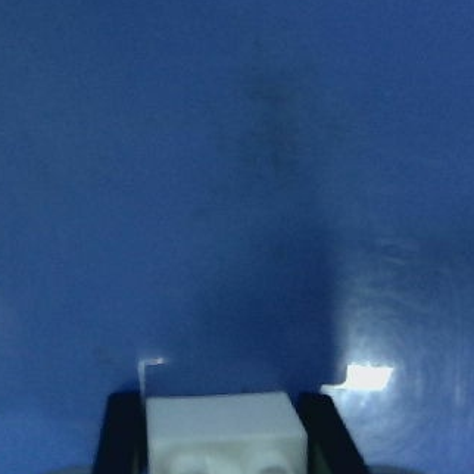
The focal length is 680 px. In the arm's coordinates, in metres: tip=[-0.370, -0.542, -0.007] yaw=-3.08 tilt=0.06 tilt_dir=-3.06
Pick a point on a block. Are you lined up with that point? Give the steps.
Block: pixel (225, 452)
Where the gripper would land: (225, 424)
Error right in the picture ≈ -0.003 m
Error up in the picture ≈ 0.006 m (measured in the arm's xy plane; from this camera angle, the point appears below the landing spot)
Picture right, in the arm's axes = (cos(yaw), sin(yaw)) = (cos(-3.08), sin(-3.08)) = (-0.998, -0.062)
Picture up, in the arm's axes = (-sin(yaw), cos(yaw)) = (0.062, -0.998)
Move = error right × picture right + error up × picture up = -0.003 × (-0.998, -0.062) + 0.006 × (0.062, -0.998) = (0.003, -0.006) m
New position = tip + move = (-0.370, -0.542) + (0.003, -0.006) = (-0.367, -0.548) m
Distance to move = √(0.003² + (-0.006)²) = 0.007 m
Lined up (within 0.02 m)? 0.007 < 0.02, so yes
